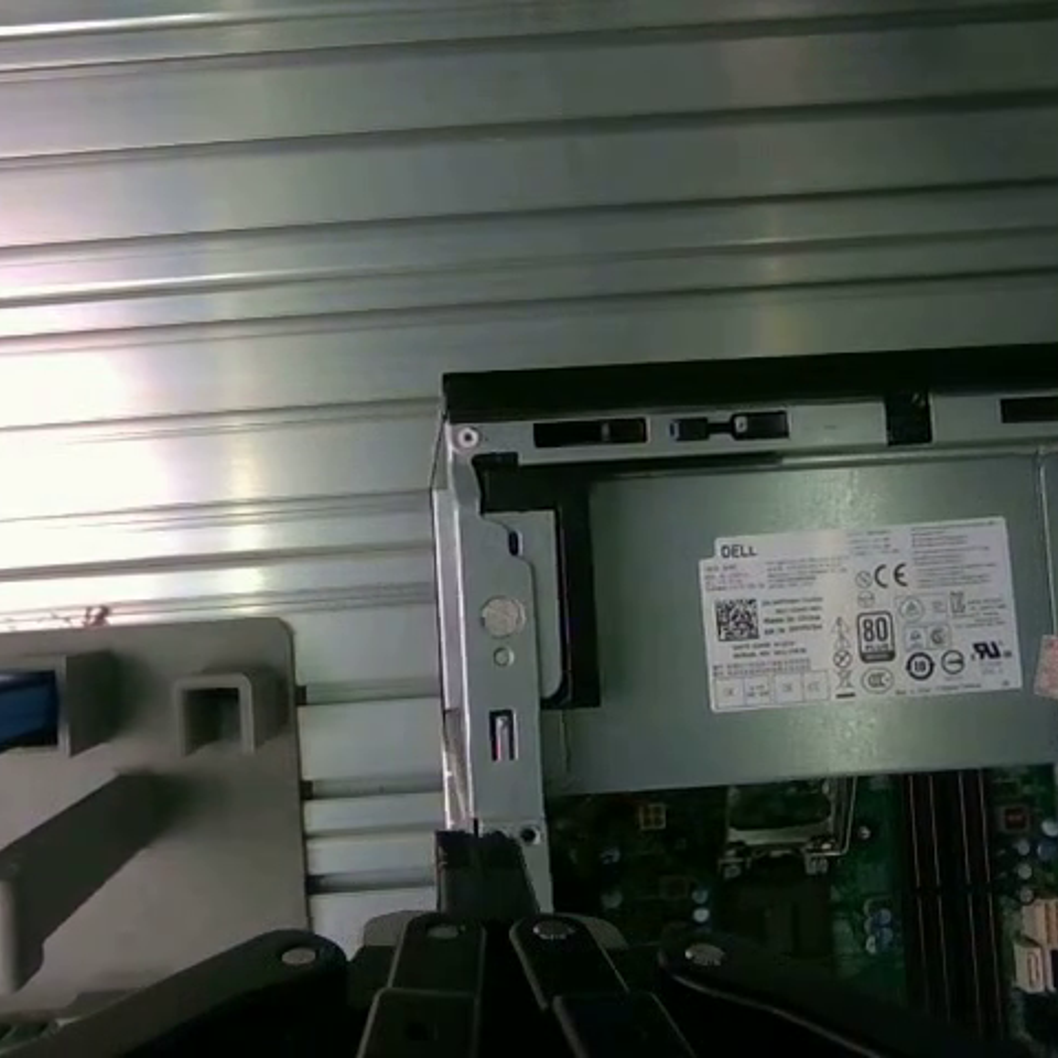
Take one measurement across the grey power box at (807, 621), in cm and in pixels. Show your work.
Actual span ≈ 7.8 cm
Edge pixels: (797, 459), (818, 775)
Span in pixels = √((818 - 797)² + (775 - 459)²) = 317 px
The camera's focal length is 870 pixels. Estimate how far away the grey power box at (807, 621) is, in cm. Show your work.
Distance from the camera = focal length · actual span / span in pixels = 870 · 7.8 / 317 = 21.4 cm
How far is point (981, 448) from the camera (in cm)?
21.3
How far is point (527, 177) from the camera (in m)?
0.380
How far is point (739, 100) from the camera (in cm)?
38.1
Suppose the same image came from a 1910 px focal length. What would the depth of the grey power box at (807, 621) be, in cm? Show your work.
Distance from the camera = focal length · actual span / span in pixels = 1910 · 7.8 / 317 = 47.0 cm
